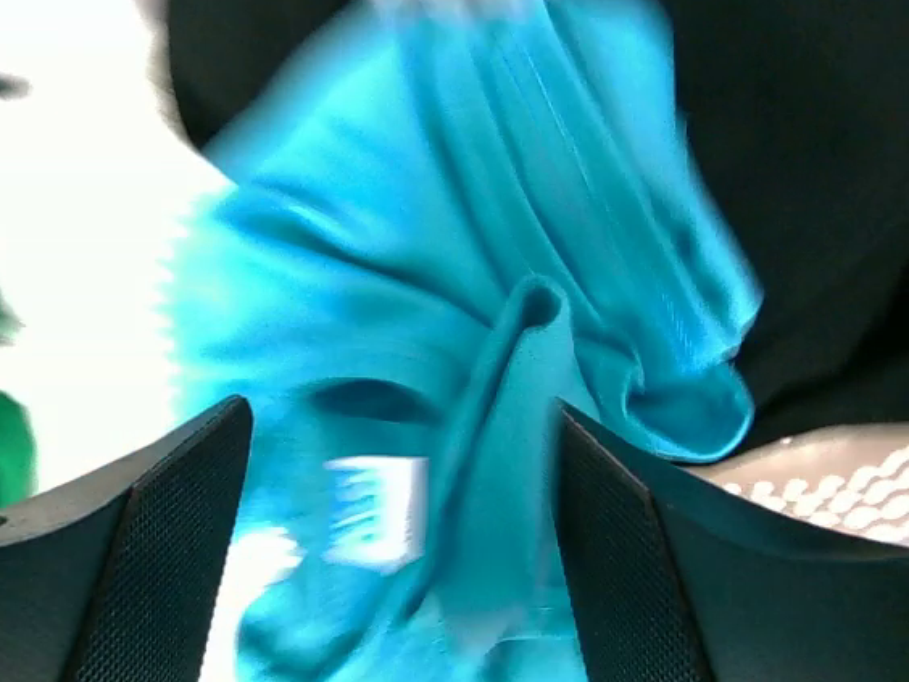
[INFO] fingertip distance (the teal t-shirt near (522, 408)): 0.035 m
